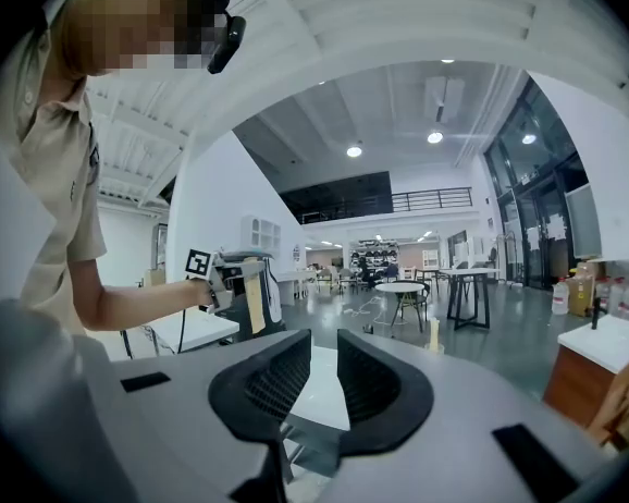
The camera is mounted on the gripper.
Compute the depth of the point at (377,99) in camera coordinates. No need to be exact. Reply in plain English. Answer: About 397cm from the camera.
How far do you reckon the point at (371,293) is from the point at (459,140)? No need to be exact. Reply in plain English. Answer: I'd say 675cm.
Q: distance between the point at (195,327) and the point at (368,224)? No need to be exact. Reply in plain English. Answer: They're about 621cm apart.
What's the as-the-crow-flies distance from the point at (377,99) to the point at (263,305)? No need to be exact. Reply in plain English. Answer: It comes to 653cm.
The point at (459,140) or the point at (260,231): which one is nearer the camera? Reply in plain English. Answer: Pretty sure it's the point at (260,231).
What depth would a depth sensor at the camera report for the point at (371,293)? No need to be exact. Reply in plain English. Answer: Around 460cm.
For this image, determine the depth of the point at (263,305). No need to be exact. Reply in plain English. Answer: That's 167cm.
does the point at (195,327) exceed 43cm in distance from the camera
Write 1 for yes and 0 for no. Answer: 1
